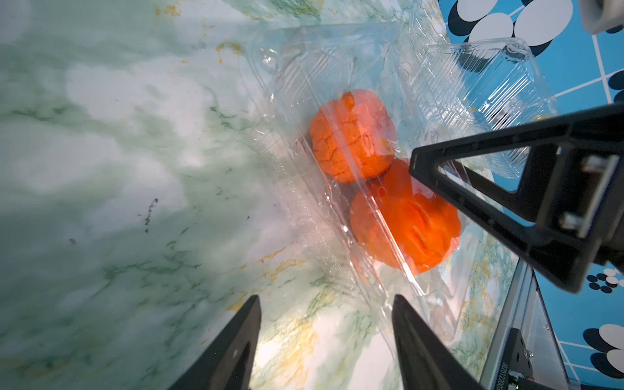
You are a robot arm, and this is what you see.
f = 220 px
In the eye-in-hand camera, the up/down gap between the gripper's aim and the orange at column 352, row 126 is 2 inches up.
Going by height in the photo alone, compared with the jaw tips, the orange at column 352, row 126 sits higher.
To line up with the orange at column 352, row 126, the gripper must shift right.
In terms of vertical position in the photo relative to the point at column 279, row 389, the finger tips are further up.
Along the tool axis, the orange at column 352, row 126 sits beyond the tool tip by 3 inches.
